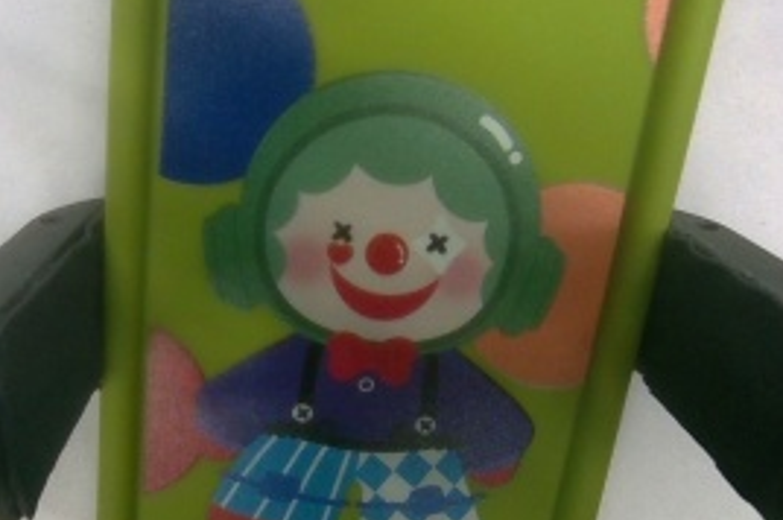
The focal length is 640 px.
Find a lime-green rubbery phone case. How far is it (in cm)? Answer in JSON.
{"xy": [416, 33], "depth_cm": 7.5}
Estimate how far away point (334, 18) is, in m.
0.07
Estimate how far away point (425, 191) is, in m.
0.08
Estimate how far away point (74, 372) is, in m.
0.08
